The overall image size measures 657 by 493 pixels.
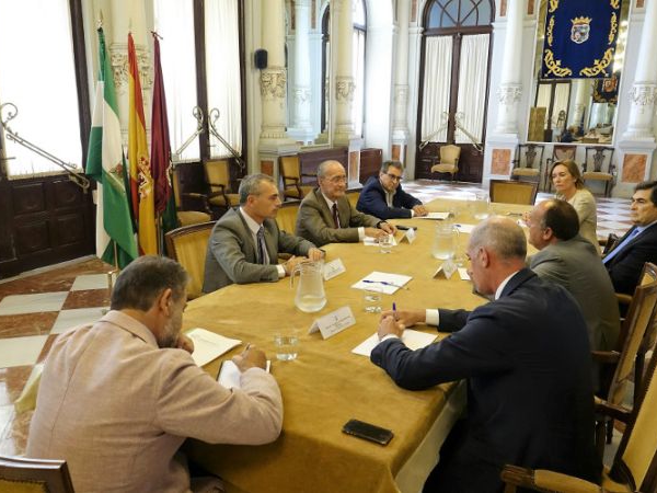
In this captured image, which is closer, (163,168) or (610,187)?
(163,168)

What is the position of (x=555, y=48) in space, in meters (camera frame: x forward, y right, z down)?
(10.37, 4.37, -3.80)

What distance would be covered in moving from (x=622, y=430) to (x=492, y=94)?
928 centimetres

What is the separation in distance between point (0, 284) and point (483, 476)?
180 inches

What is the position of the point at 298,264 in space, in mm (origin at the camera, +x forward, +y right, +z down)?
(2295, -128, 77)

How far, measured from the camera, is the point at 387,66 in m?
11.1

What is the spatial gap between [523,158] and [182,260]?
939 cm

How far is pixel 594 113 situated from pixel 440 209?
8.17 metres

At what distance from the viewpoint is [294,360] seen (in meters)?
1.63

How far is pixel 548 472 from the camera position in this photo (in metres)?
1.32

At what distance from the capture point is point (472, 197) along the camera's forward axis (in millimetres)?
4455

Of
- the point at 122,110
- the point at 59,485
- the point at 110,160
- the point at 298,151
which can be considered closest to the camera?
the point at 59,485

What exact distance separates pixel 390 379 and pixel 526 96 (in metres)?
10.3

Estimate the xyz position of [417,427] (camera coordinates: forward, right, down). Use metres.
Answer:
(1.31, 0.22, 0.44)

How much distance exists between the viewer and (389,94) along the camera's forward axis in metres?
11.2

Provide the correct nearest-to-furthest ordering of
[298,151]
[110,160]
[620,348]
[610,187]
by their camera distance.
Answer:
[620,348], [110,160], [298,151], [610,187]

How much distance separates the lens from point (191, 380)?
115 centimetres

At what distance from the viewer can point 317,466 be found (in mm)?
1231

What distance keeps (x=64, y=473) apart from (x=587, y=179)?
10803mm

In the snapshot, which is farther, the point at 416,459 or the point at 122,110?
the point at 122,110

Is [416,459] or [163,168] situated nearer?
[416,459]

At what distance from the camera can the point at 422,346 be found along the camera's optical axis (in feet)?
5.71

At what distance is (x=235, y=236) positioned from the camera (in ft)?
8.71
